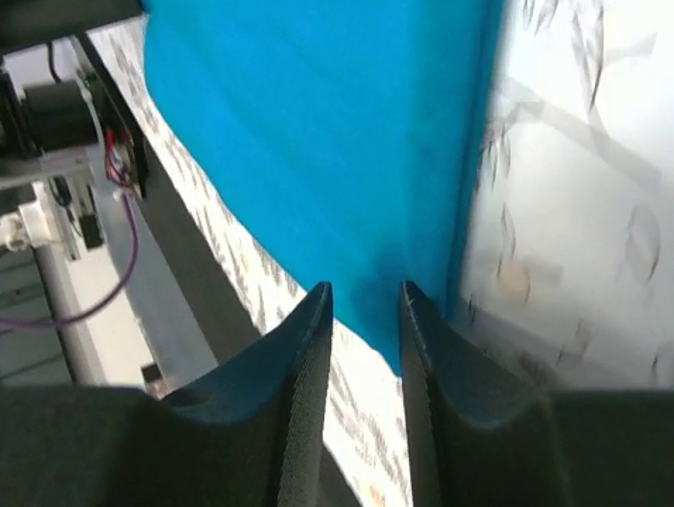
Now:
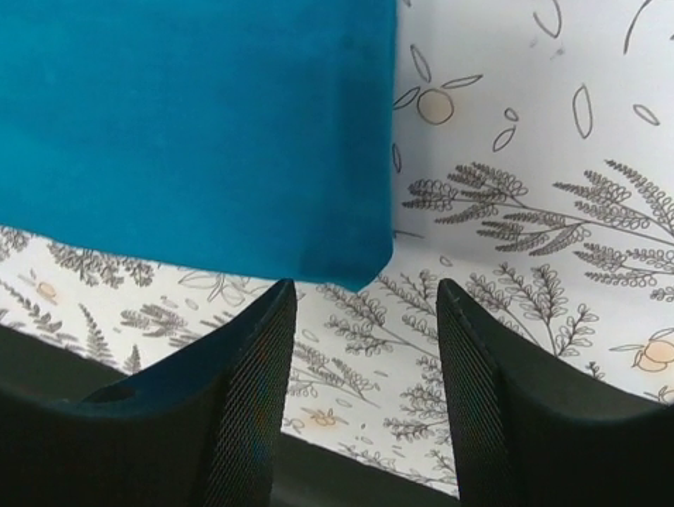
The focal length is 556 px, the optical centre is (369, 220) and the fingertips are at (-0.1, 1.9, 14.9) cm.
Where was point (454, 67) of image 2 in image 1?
[537, 247]
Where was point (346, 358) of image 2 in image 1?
[400, 458]
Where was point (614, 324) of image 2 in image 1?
out of view
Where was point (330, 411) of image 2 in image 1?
[383, 497]
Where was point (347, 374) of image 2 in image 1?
[399, 475]
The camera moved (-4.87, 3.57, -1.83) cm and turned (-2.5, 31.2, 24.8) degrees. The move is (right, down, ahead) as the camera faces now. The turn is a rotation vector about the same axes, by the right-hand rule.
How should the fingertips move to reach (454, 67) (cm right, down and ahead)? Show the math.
In image 1: (537, 247)
Lens distortion: small
Corrected for the turn = (537, 247) rotated by (2.5, -31.2, -24.8) degrees = (226, 216)
Parallax in x = 226 - 454 = -228 px
Pixels from centre = 226 - 369 = -143 px
Depth = (focal length * move right - pixels from centre * move ahead) / parallax = (556 * (-4.87) - (-143) * (-1.83)) / (-228) = (-2707.72 - 261.69) / (-228) = -2969.41 / (-228) = 13.0 cm
Right of the camera = (x - centre x) * depth / focal length = (454 - 369) * 13.0 / 556 = 2.0 cm
Down from the camera = (y - centre y) * depth / focal length = (67 - 220) * 13.0 / 556 = -3.6 cm
Offset = (right, down, depth) - fingertips = (2.0, -3.6, 13.0) - (-0.1, 1.9, 14.9) = (2.1, -5.5, -1.9) cm
Between the fingers? no
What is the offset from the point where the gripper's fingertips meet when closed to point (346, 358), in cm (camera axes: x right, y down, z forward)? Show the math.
In image 1: (400, 458)
Lens distortion: small
Corrected for the turn = (400, 458) rotated by (2.5, -31.2, -24.8) degrees = (192, 477)
Parallax in x = 192 - 346 = -154 px
Pixels from centre = 192 - 369 = -177 px
Depth = (focal length * move right - pixels from centre * move ahead) / parallax = (556 * (-4.87) - (-177) * (-1.83)) / (-154) = (-2707.72 - 323.91) / (-154) = -3031.63 / (-154) = 19.7 cm
Right of the camera = (x - centre x) * depth / focal length = (346 - 369) * 19.7 / 556 = -0.8 cm
Down from the camera = (y - centre y) * depth / focal length = (358 - 220) * 19.7 / 556 = 4.9 cm
Offset = (right, down, depth) - fingertips = (-0.8, 4.9, 19.7) - (-0.1, 1.9, 14.9) = (-0.7, 3.0, 4.8) cm
Between the fingers? no
